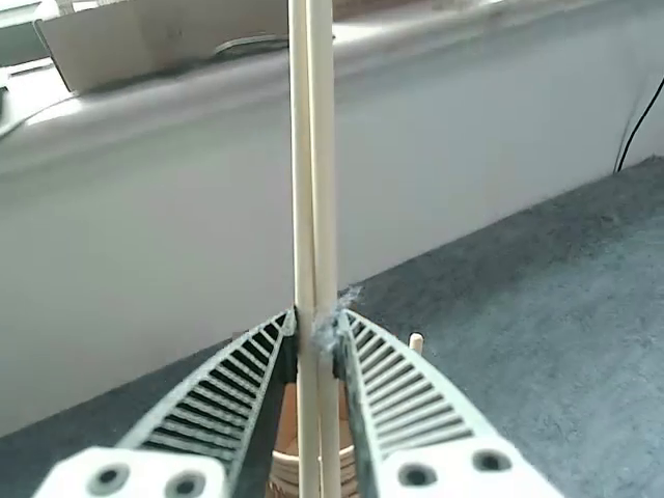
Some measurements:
Q: What's the distance from my viewpoint to the point at (87,269), in centimetres? Digits only.
A: 38.4
Q: Please tell me the depth of the point at (598,193) as seen from the camera. Report lengths in centimetres. Digits only.
A: 59.3
Q: From the camera's point of view, which is nearer: the point at (513,105) or the point at (70,283)?
A: point at (70,283)
Q: For the log: distance between the pale wall at (156,206) and the point at (464,167), in centimetres? Digits only.
A: 31.7
Q: Depth check: which is nearer the camera, the pale wall at (156,206) or the point at (464,167)?
A: pale wall at (156,206)
Q: quick check: the point at (90,95) or the point at (340,100) closer to cam?
A: point at (90,95)
Q: Judging from the image, how far is the point at (90,95) from the point at (87,269), in centimetres? Digits only.
A: 14.3
